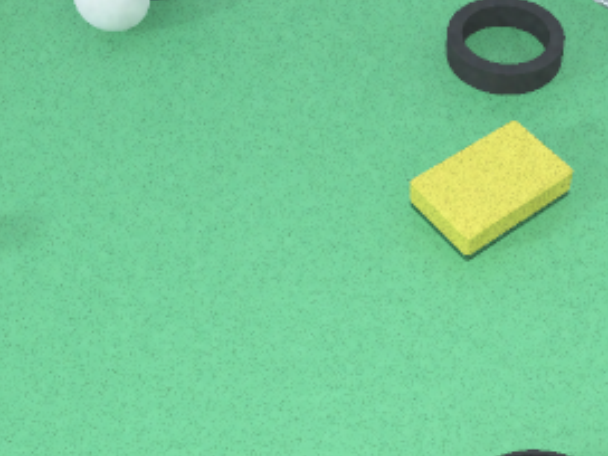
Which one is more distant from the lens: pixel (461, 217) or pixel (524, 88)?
pixel (524, 88)

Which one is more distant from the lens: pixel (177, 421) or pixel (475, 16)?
pixel (475, 16)

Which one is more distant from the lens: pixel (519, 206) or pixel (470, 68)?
pixel (470, 68)

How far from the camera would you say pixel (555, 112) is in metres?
0.737 meters

